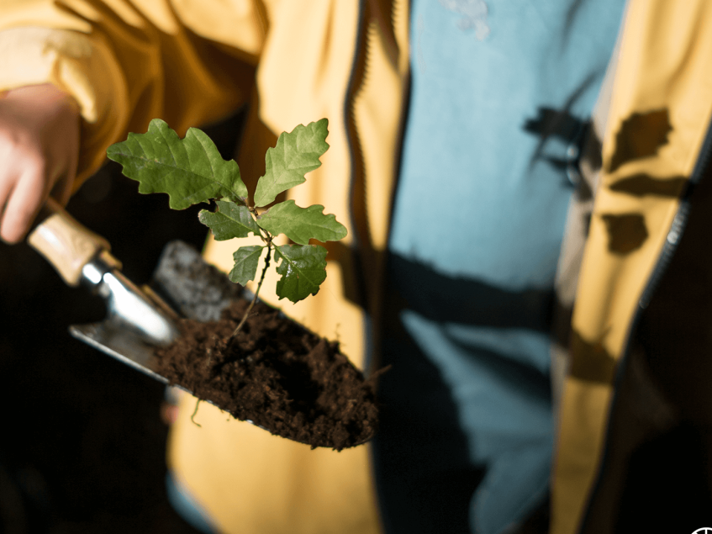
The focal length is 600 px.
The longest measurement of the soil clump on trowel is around 13.8 cm.
